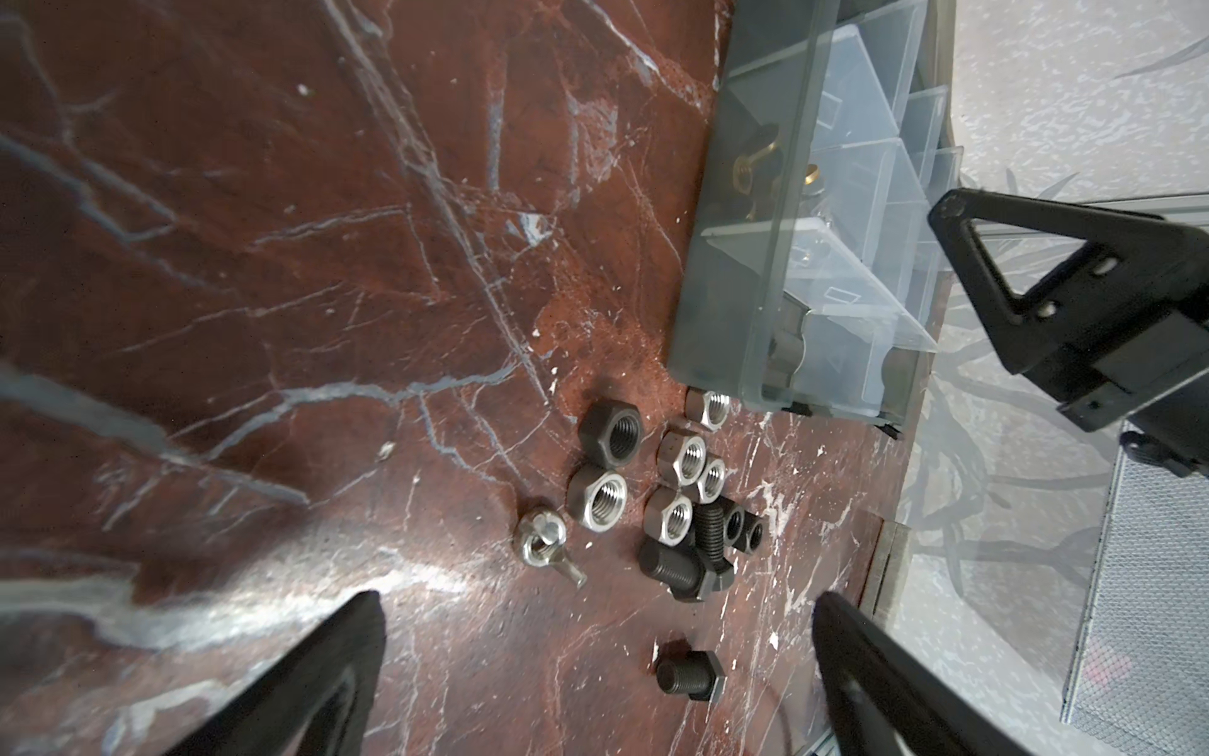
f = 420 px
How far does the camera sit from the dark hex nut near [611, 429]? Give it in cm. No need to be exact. Roughly 16 cm.
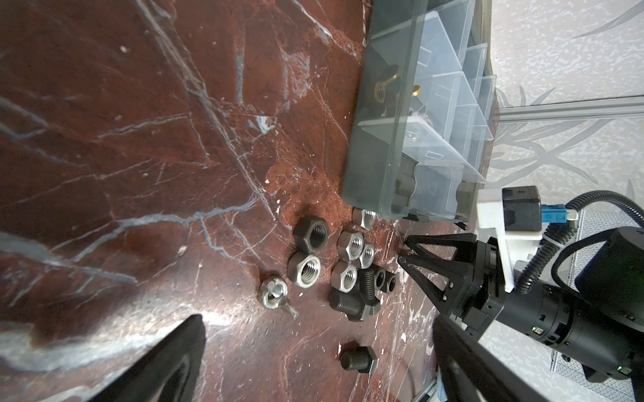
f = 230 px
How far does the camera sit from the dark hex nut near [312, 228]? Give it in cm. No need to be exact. Roughly 16 cm.
